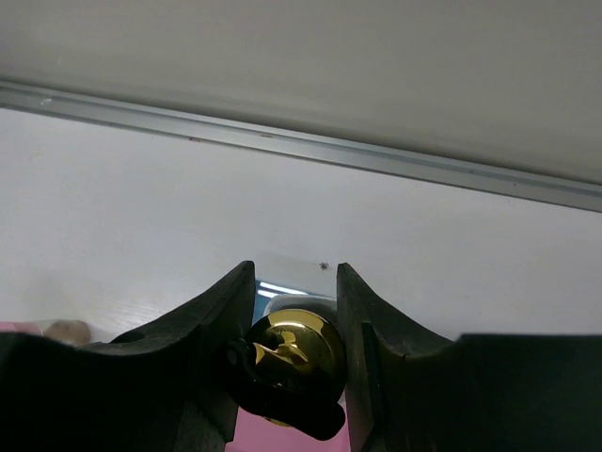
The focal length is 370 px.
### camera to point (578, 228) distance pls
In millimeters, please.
488 mm.

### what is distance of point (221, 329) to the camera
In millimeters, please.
91 mm.

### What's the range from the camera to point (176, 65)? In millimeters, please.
480 mm.

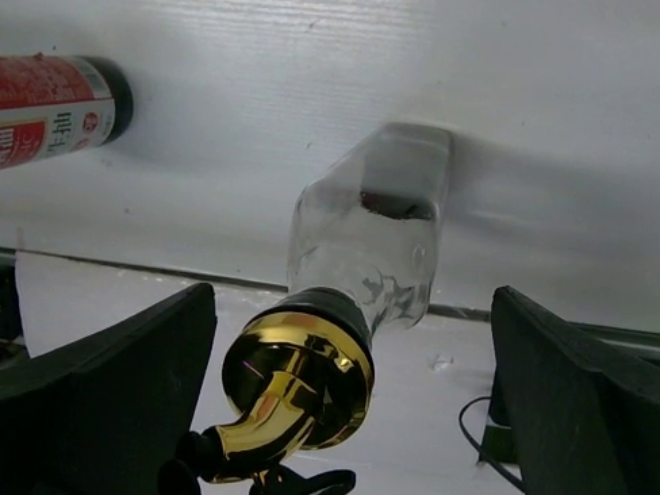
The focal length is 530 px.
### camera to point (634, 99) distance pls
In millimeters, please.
311 mm.

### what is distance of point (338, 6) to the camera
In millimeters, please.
339 mm.

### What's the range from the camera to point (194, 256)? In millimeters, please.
430 mm.

